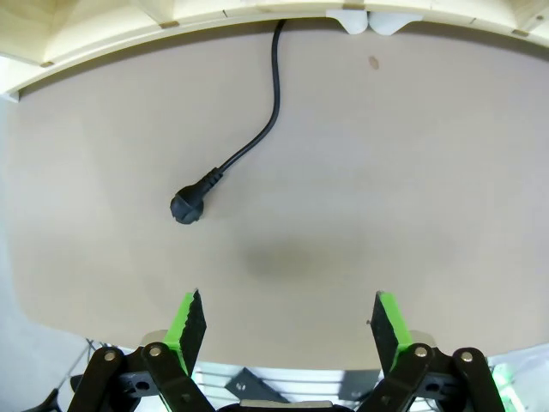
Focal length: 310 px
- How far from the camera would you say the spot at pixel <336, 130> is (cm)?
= 31.6
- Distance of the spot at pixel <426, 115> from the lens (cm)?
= 30.0
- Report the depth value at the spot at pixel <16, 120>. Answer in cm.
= 38.0
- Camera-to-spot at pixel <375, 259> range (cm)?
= 32.4
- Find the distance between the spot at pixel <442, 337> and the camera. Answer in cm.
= 32.1
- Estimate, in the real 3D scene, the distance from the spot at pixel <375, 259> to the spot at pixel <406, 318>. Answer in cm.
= 8.4
